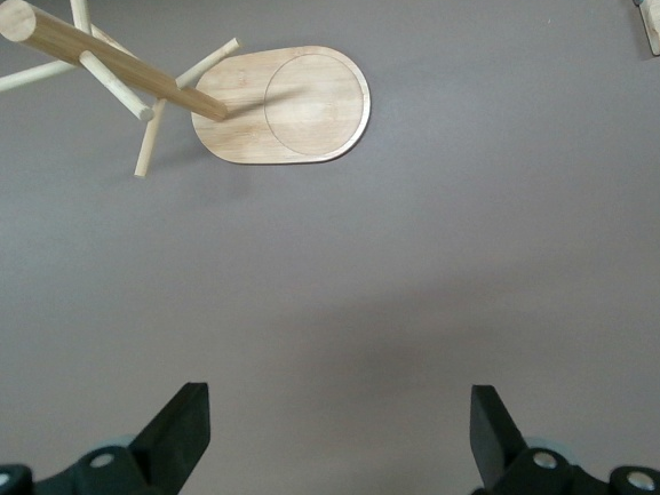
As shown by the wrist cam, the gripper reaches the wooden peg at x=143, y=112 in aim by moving up.
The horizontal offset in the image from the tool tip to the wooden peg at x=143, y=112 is 12.9cm to the left.
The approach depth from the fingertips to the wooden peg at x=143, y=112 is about 11.8cm.
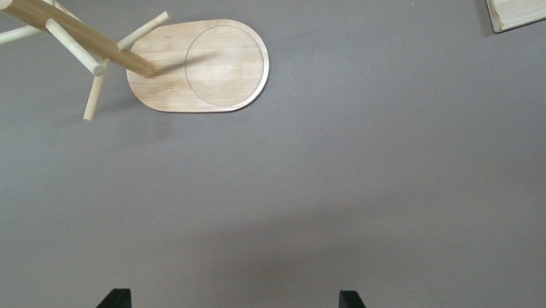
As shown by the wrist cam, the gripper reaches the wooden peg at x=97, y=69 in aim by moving up.
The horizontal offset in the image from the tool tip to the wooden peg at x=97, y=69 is 11.5cm to the left.
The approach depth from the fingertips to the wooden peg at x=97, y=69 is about 11.9cm.
